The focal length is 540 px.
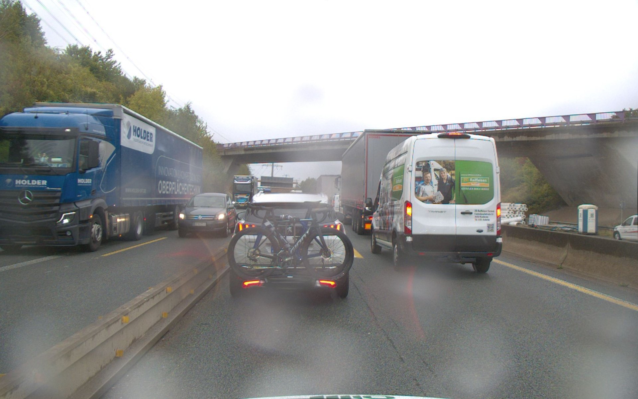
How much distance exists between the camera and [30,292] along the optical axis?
834 cm

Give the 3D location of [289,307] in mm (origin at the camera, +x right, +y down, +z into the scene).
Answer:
(-442, 1340, 6792)

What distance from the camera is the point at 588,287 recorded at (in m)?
9.68

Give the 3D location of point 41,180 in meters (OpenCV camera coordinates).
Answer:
(-7.44, -0.39, 14.13)

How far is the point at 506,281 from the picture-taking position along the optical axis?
10218 millimetres

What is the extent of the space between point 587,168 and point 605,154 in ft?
13.7

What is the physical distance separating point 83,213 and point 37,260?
2115 mm

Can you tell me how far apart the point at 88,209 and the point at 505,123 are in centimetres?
4922

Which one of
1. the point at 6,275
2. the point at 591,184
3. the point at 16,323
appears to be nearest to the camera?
the point at 16,323

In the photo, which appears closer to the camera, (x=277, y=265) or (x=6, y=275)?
(x=277, y=265)

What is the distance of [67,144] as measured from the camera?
53.3ft

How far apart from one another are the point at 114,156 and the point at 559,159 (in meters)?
54.4

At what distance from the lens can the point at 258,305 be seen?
6.78m

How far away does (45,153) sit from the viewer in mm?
15535

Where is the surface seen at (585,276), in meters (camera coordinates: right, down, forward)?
(5.39, 1.57, 11.08)

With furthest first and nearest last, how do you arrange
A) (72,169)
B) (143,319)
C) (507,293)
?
1. (72,169)
2. (507,293)
3. (143,319)

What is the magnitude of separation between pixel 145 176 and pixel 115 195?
8.17 feet

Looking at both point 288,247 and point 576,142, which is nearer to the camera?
point 288,247

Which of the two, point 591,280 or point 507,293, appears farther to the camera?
point 591,280

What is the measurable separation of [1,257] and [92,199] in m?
2.53

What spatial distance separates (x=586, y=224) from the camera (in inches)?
1688

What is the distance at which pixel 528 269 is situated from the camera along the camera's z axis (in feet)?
39.5

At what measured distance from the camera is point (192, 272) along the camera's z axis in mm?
7334
